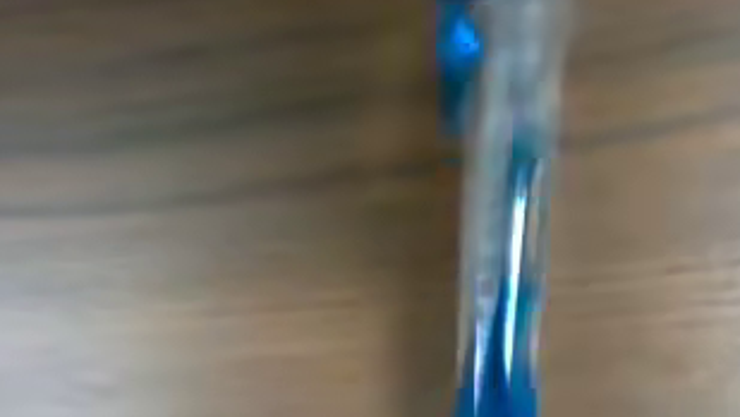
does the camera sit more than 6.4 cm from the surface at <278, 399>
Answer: yes
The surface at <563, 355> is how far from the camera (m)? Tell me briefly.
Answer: The camera is separated from the surface at <563, 355> by 0.117 m.
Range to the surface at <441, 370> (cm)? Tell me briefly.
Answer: The surface at <441, 370> has a depth from the camera of 12.4 cm.
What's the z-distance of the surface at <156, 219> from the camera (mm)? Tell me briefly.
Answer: The camera sees the surface at <156, 219> at a depth of 122 mm.
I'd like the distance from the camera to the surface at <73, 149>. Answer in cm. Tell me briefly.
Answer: The z-distance from the camera to the surface at <73, 149> is 12.0 cm.
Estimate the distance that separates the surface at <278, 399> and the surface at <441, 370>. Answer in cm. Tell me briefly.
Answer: The distance from the surface at <278, 399> to the surface at <441, 370> is 2.9 cm.
